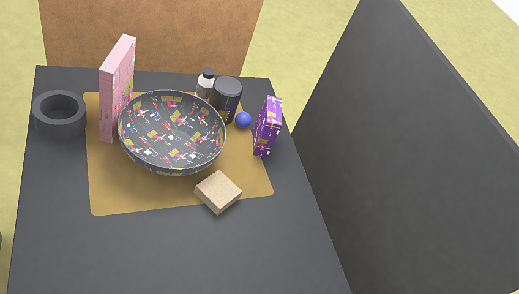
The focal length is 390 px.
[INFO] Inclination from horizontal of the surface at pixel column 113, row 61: 0 deg
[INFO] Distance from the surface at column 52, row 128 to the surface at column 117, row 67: 20.9 centimetres
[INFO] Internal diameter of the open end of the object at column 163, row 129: 22.9 centimetres
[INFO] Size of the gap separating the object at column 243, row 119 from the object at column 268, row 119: 1.3 centimetres
